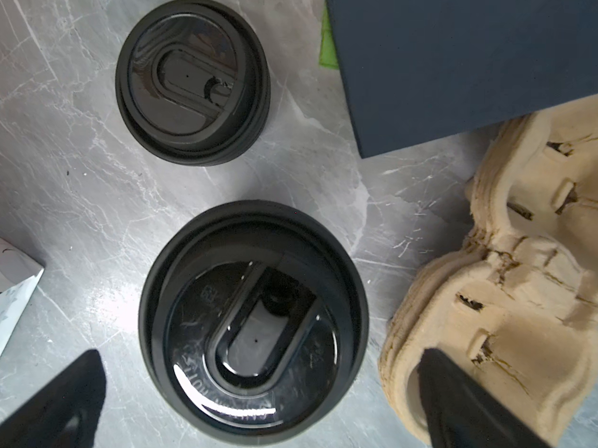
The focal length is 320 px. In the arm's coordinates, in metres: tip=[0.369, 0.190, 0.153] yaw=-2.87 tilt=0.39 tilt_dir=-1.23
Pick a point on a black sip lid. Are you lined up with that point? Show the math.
Black sip lid: pixel (252, 321)
Spot straight below the gripper: (258, 335)
Gap right in the image ≈ -0.003 m
Gap up in the image ≈ 0.005 m
Image right, in the arm's axes = (cos(yaw), sin(yaw)) = (cos(-2.87), sin(-2.87)) = (-0.963, -0.268)
Image up, in the arm's axes = (-sin(yaw), cos(yaw)) = (0.268, -0.963)
Move = gap right × image right + gap up × image up = -0.003 × (-0.963, -0.268) + 0.005 × (0.268, -0.963) = (0.004, -0.004) m
New position = tip + move = (0.369, 0.190) + (0.004, -0.004) = (0.373, 0.186) m
Length of the move = √(0.004² + (-0.004)²) = 0.006 m
Lined up (within 0.02 m)? 0.006 < 0.02, so yes
